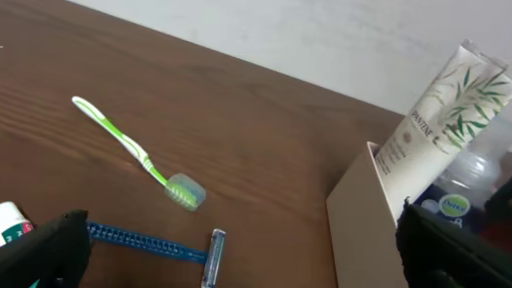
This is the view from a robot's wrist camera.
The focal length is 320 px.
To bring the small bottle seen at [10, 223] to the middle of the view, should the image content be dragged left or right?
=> right
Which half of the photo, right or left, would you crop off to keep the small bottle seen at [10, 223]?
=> right
